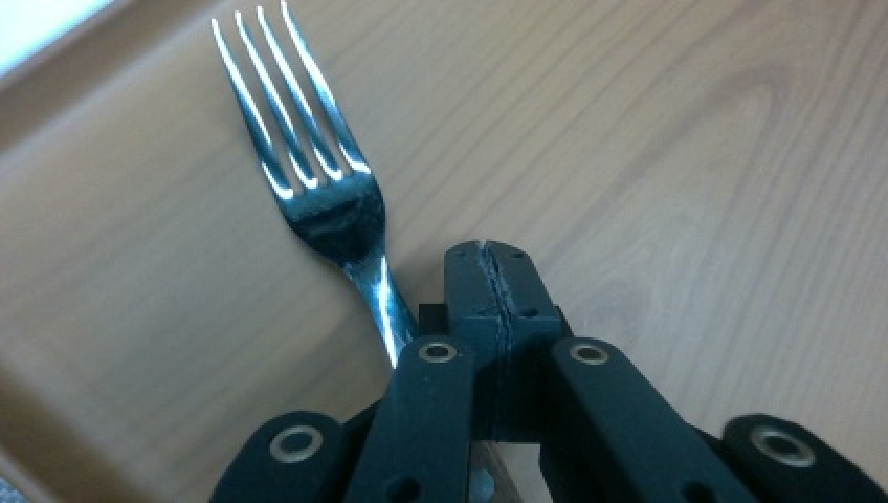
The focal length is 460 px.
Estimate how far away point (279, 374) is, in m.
0.102
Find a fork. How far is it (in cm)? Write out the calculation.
Location: (334, 212)
Opposite edges: (280, 204), (366, 161)
Apparent size = √((366 − 280)² + (204 − 161)²) = 96 px
True size ≈ 2.4 cm
Depth = focal length × true size / apparent size = 460 × 2.4 / 96 = 11.5 cm
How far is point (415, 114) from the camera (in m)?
0.124
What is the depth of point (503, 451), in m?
0.089
